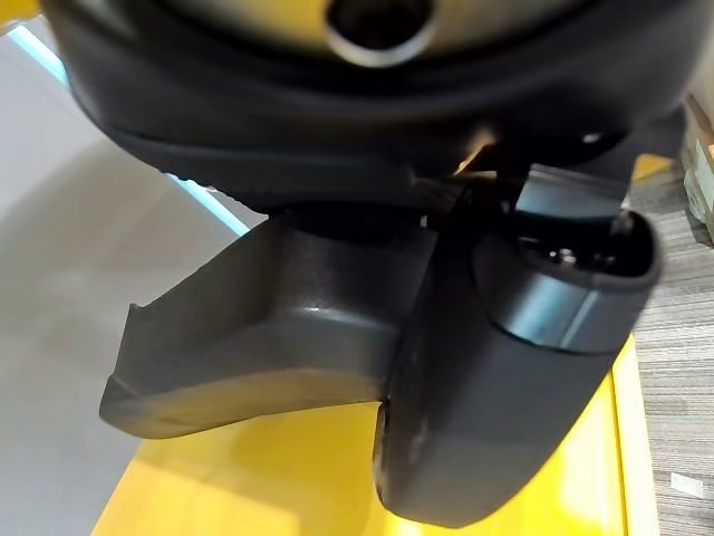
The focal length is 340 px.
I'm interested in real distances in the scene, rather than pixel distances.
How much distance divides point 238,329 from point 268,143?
6.0 cm

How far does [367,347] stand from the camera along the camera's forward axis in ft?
0.32

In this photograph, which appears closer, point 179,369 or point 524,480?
point 524,480

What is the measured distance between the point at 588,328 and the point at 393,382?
0.06 metres

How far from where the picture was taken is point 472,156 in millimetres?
63

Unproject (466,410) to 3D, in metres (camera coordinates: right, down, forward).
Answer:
(0.020, 0.027, 0.073)

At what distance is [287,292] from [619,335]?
75mm

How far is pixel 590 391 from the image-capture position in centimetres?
6.8

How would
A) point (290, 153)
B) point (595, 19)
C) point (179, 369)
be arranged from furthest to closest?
point (179, 369) > point (290, 153) > point (595, 19)

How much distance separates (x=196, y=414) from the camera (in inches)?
6.25

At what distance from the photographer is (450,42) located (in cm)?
4.5

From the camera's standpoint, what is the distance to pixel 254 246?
0.11m

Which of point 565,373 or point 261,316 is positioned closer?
point 565,373

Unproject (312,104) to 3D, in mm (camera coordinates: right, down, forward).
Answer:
(-10, -28, 54)

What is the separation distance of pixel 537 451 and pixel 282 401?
0.289ft

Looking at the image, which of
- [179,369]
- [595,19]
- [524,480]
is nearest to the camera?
[595,19]

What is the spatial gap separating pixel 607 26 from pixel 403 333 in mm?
73

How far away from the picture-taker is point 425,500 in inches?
3.81

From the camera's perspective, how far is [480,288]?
0.216 feet

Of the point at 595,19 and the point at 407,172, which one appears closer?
the point at 595,19

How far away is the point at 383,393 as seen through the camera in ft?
0.36

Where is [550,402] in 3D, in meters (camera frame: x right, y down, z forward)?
(0.035, 0.024, 0.068)

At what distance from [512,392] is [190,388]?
0.12 metres
